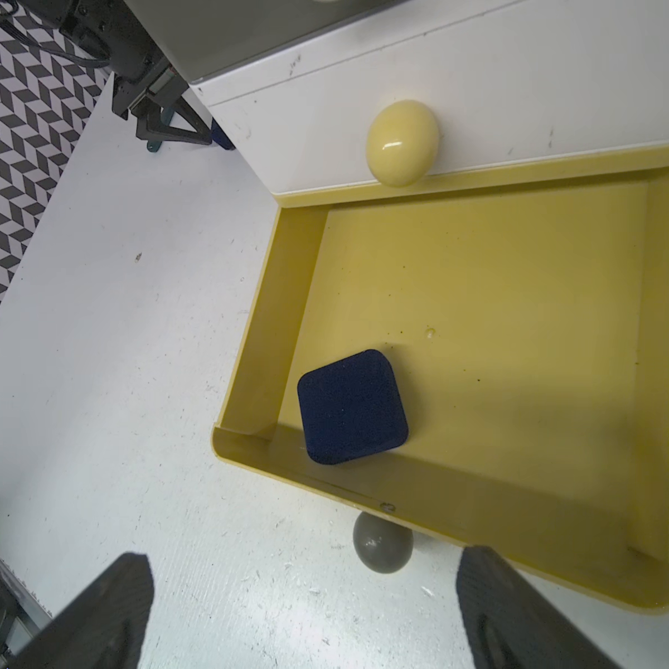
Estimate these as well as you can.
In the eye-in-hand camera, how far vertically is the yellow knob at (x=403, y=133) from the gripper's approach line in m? 0.093 m up.
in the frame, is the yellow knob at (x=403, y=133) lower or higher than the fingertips Higher.
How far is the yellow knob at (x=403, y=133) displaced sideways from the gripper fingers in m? 0.041 m to the right.
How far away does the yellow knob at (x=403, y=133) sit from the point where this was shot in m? 0.141 m.
